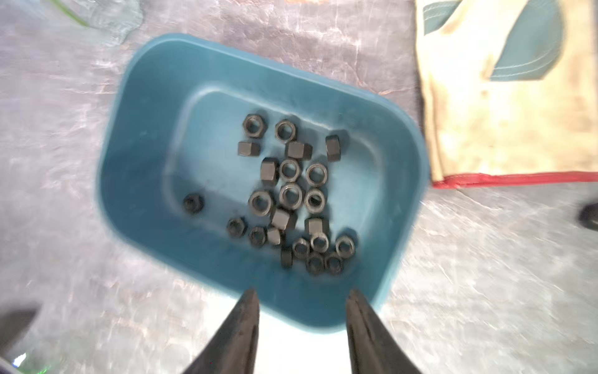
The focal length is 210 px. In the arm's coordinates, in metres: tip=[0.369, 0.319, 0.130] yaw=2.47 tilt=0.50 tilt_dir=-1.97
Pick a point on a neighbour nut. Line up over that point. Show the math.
Neighbour nut: at (268, 172)
Spot straight below the gripper: (316, 242)
Gap right in the picture ≈ -0.044 m
Gap up in the picture ≈ 0.061 m
Picture right, in the arm's axes = (cos(yaw), sin(yaw)) = (cos(2.47), sin(2.47)) = (-0.783, 0.622)
Picture up, in the arm's axes = (-sin(yaw), cos(yaw)) = (-0.622, -0.783)
Move = gap right × picture right + gap up × picture up = -0.044 × (-0.783, 0.622) + 0.061 × (-0.622, -0.783) = (-0.003, -0.075) m
Goal = tip + move = (0.369, 0.319) + (-0.003, -0.075) = (0.366, 0.244) m
Length of the move = √((-0.003)² + (-0.075)²) = 0.075 m
Lined up to begin with (within 0.02 m)? 0.075 ≥ 0.02, so no
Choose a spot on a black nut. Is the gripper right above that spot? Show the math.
Black nut: at (333, 144)
Spot straight below the gripper: (316, 242)
Gap right in the picture ≈ 0.016 m
Gap up in the picture ≈ 0.084 m
Picture right, in the arm's axes = (cos(yaw), sin(yaw)) = (cos(2.47), sin(2.47)) = (-0.783, 0.622)
Picture up, in the arm's axes = (-sin(yaw), cos(yaw)) = (-0.622, -0.783)
Move = gap right × picture right + gap up × picture up = 0.016 × (-0.783, 0.622) + 0.084 × (-0.622, -0.783) = (-0.065, -0.056) m
Goal = tip + move = (0.369, 0.319) + (-0.065, -0.056) = (0.304, 0.263) m
Length of the move = √((-0.065)² + (-0.056)²) = 0.086 m
Lined up (within 0.02 m)? 0.086 ≥ 0.02, so no
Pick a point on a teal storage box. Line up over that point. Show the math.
Teal storage box: at (194, 84)
Spot straight below the gripper: (316, 242)
Gap right in the picture ≈ -0.125 m
Gap up in the picture ≈ 0.145 m
Picture right, in the arm's axes = (cos(yaw), sin(yaw)) = (cos(2.47), sin(2.47)) = (-0.783, 0.622)
Picture up, in the arm's axes = (-sin(yaw), cos(yaw)) = (-0.622, -0.783)
Move = gap right × picture right + gap up × picture up = -0.125 × (-0.783, 0.622) + 0.145 × (-0.622, -0.783) = (0.008, -0.191) m
Goal = tip + move = (0.369, 0.319) + (0.008, -0.191) = (0.377, 0.128) m
Length of the move = √(0.008² + (-0.191)²) = 0.191 m
Lined up to begin with (within 0.02 m)? 0.191 ≥ 0.02, so no
